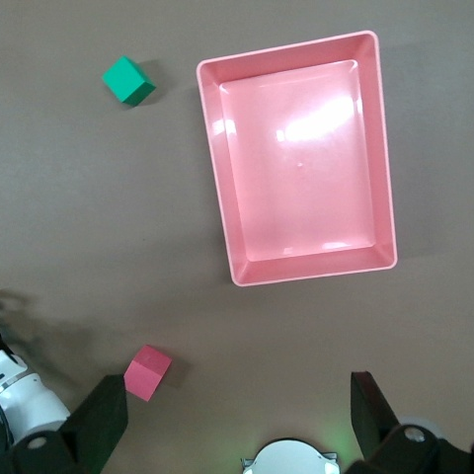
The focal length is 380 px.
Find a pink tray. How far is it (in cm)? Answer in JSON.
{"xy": [295, 111], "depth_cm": 60.7}
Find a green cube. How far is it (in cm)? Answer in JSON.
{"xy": [128, 83], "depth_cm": 57.1}
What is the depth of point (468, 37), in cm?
56.4
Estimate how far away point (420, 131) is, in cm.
59.8
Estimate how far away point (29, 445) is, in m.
0.10
